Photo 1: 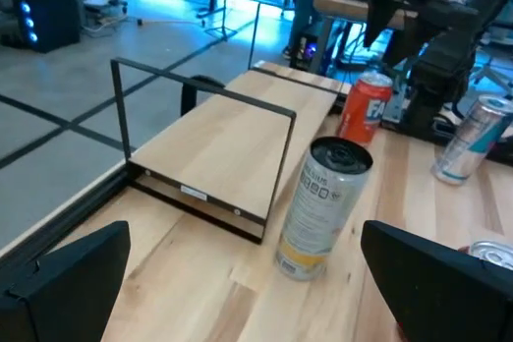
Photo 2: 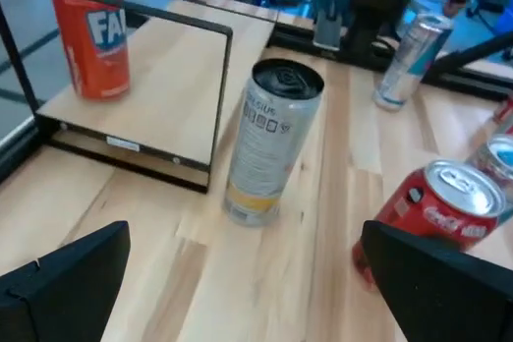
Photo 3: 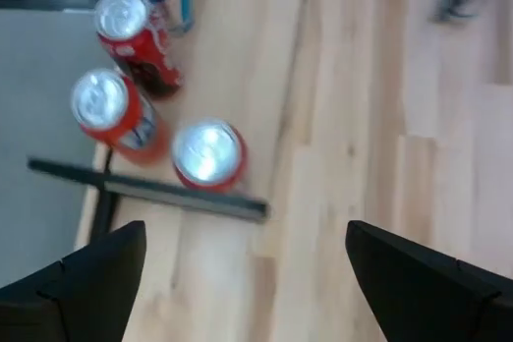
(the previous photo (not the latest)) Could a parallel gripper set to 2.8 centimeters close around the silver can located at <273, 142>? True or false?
False
